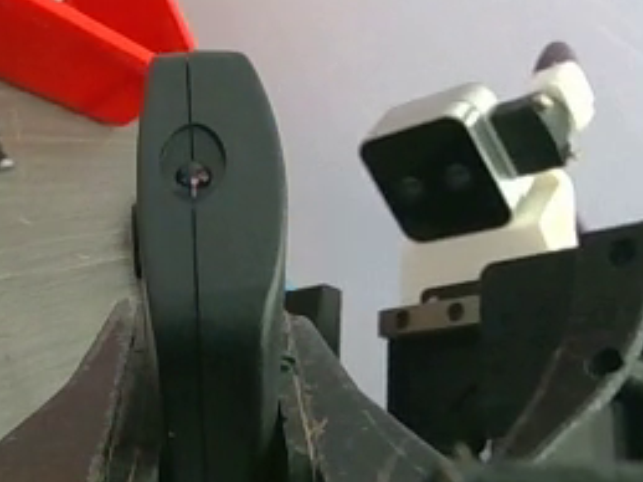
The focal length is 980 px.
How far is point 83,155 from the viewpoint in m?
0.656

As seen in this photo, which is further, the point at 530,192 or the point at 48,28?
the point at 48,28

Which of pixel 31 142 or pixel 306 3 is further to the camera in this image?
pixel 306 3

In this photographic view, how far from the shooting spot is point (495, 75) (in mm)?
795

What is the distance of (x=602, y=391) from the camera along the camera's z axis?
0.729ft

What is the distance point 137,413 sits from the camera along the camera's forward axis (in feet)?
0.323

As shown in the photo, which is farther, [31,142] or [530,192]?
[31,142]

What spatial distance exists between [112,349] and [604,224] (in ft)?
2.313

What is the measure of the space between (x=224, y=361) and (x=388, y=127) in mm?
224

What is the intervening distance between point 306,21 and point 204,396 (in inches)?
30.12

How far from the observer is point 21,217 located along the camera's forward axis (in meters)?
0.546

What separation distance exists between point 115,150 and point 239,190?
0.631 metres

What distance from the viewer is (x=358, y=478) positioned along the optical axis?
8.4 centimetres

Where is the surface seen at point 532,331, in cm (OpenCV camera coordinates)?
(5.6, 2.4, 26.9)

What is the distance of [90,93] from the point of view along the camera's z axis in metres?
0.654

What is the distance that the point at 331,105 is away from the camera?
83.1 centimetres

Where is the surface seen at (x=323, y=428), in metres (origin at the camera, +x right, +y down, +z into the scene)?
(0.000, 0.018, 0.096)

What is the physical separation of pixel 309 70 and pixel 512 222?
0.551m

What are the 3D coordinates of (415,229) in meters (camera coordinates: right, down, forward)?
(0.030, -0.004, 0.322)

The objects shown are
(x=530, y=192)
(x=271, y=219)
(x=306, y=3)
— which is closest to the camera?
(x=271, y=219)

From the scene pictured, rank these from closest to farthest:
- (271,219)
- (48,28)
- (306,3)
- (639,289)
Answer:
(271,219)
(639,289)
(48,28)
(306,3)

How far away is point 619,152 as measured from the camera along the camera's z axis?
0.775 meters
